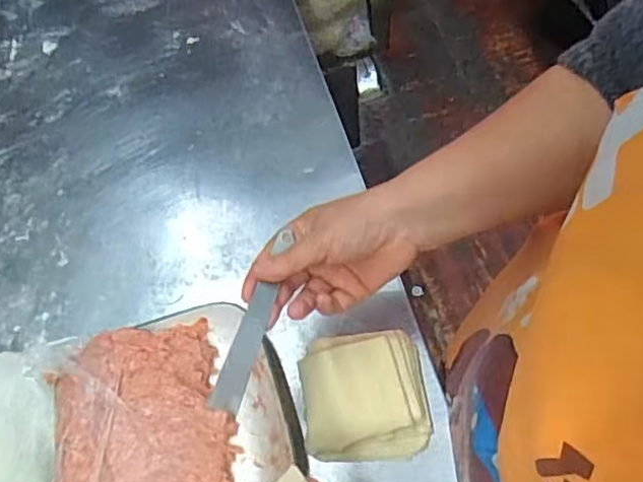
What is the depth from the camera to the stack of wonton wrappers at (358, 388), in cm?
50.8
